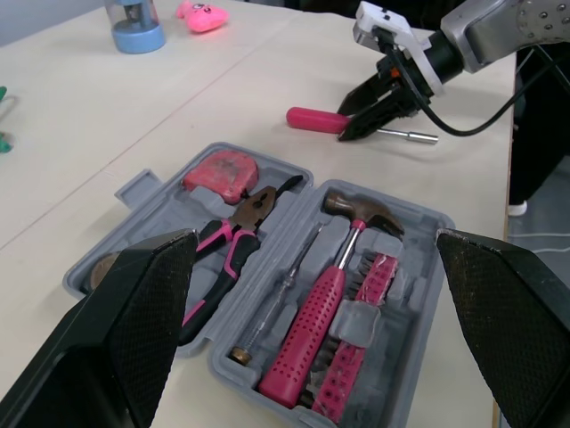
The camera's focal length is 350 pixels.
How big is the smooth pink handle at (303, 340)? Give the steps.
Actual size ≈ 10.0 cm
Edge pixels: (274, 400), (339, 269)
Size in the image = √((339 - 274)² + (400 - 269)²) = 146 px
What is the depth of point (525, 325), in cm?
6.4
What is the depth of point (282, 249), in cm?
27.4
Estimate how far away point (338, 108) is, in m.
0.452
